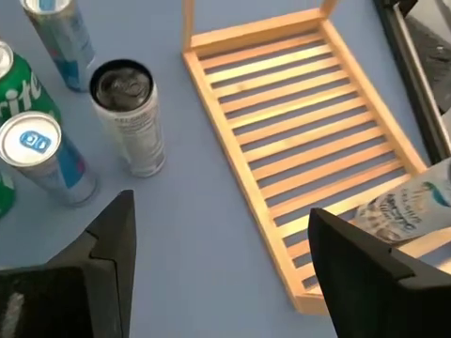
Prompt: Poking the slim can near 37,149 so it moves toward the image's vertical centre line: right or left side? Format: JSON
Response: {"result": "left"}

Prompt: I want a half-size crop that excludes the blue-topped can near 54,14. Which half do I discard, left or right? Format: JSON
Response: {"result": "left"}

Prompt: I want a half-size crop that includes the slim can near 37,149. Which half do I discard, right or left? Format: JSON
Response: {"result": "right"}

